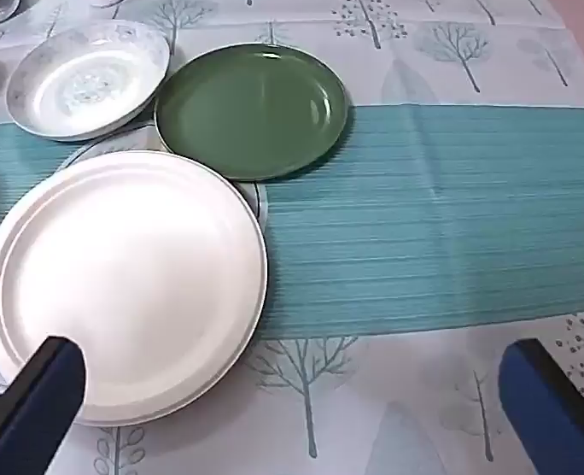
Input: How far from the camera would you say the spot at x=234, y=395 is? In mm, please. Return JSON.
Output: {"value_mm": 345}
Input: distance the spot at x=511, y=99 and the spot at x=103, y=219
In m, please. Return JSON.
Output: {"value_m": 0.416}
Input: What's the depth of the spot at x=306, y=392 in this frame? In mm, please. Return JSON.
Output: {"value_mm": 346}
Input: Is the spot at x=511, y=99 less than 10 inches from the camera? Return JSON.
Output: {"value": false}
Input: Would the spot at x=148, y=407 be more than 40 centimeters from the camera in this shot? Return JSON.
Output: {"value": false}
